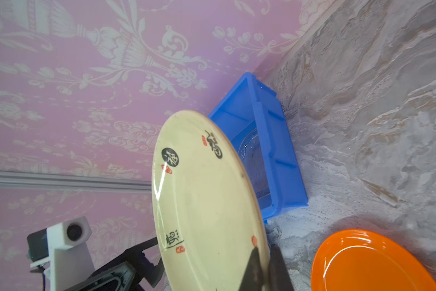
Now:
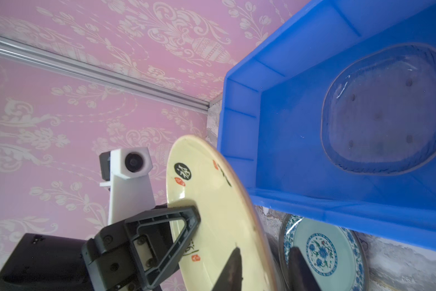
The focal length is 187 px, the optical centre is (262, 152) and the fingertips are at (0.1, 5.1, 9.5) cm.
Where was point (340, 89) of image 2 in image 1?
[244, 150]
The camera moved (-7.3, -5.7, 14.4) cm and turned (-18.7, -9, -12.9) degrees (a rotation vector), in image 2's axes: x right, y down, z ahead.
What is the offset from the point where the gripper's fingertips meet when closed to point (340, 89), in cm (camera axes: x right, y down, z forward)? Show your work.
Match in image 1: (244, 150)
Lens distortion: small
Corrected for the turn = (244, 150) rotated by (18.7, 9, 12.9) degrees = (281, 86)
Disparity in x = 281 - 340 = -59 px
Pixels from centre = 281 - 262 = 19 px
Depth = (focal length * move right - pixels from centre * move ahead) / disparity = (187 * (-7.3) - 19 * 14.4) / (-59) = (-1365.1 - 273.6) / (-59) = -1638.7 / (-59) = 27.8 cm
Right of the camera ~ 11.5 cm
Down from the camera ~ -8.7 cm
Offset = (right, down, depth) - fingertips = (11.5, -8.7, 27.8) - (0.1, 5.1, 9.5) = (11.4, -13.8, 18.3) cm
Between the fingers? no
